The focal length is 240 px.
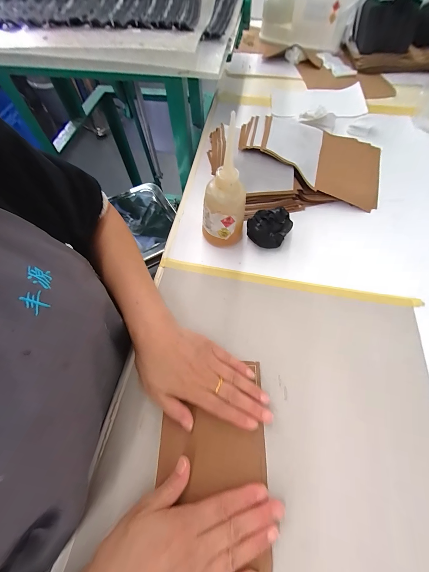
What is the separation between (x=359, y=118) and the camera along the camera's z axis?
0.534 meters

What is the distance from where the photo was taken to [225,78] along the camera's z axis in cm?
67.6

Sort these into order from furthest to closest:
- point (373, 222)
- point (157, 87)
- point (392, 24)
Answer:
point (157, 87), point (392, 24), point (373, 222)

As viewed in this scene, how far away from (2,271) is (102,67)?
1.384 feet

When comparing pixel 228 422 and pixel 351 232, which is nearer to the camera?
pixel 228 422

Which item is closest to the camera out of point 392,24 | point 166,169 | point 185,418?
point 185,418

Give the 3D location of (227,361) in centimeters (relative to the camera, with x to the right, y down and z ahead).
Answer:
(1.6, 9.2, 29.5)

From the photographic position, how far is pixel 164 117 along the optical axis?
1.024m

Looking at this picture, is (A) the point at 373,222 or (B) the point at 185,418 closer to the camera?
(B) the point at 185,418

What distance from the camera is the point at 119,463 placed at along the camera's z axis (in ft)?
0.843

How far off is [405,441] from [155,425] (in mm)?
291

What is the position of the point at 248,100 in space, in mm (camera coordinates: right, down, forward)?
(83, -460, 601)

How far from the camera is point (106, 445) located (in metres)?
0.263

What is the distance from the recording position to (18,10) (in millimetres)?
551

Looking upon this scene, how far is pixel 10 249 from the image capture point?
17.0cm

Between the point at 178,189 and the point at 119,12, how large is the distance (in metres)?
0.993

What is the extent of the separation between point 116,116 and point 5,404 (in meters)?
1.202

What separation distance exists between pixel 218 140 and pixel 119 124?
2.802ft

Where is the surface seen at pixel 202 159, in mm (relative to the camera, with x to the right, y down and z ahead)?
(-25, -268, 512)

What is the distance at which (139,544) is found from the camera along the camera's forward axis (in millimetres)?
202

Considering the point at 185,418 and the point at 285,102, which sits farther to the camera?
the point at 285,102

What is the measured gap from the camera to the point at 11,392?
5.88 inches

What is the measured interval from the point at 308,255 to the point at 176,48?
1.268 ft
